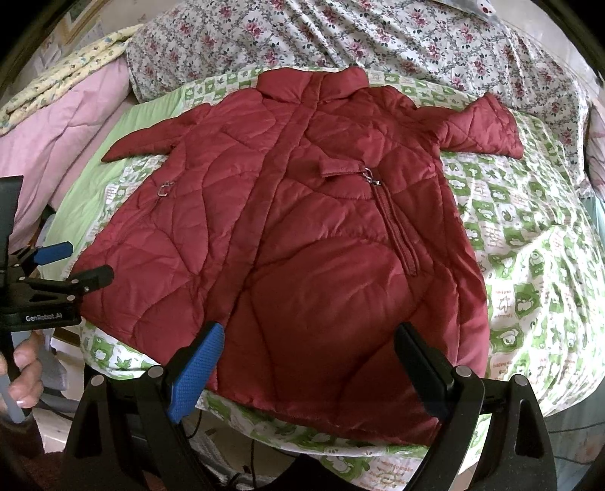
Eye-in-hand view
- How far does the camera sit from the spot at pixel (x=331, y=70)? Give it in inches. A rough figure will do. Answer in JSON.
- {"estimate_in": 19}
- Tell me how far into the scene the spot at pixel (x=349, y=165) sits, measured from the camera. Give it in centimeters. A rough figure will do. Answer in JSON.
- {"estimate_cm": 25}
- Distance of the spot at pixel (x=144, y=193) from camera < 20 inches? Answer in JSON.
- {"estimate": true}
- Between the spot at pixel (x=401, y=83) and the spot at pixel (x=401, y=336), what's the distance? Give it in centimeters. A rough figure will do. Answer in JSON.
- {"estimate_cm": 65}
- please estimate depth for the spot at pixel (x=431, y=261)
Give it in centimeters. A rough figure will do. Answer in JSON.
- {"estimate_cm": 19}
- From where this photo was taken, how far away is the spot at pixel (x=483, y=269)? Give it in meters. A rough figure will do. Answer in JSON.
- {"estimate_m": 0.20}
